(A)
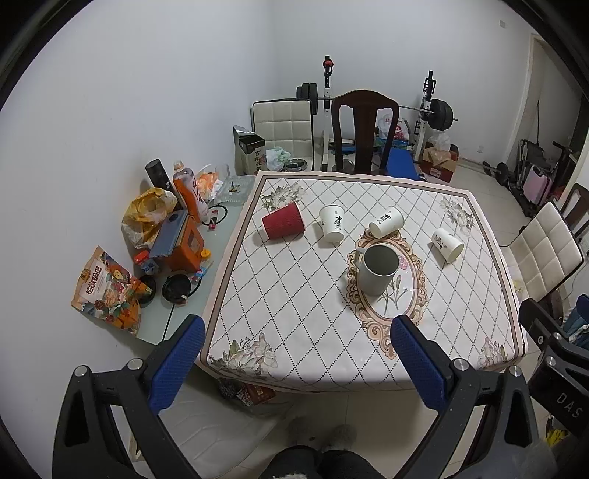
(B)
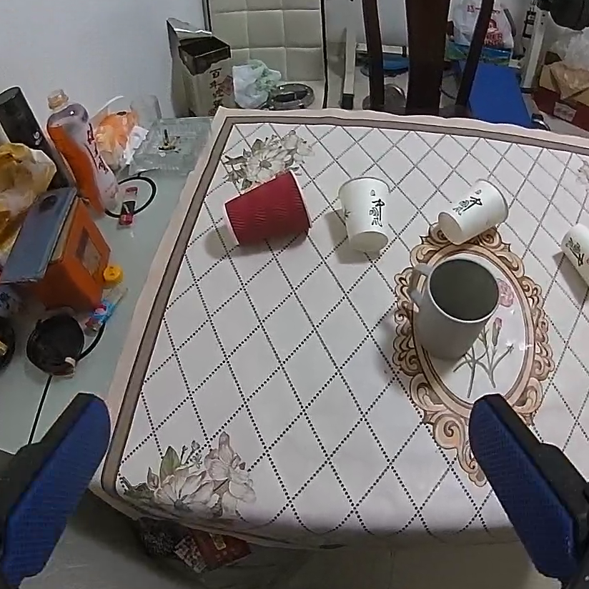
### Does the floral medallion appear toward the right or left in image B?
Right

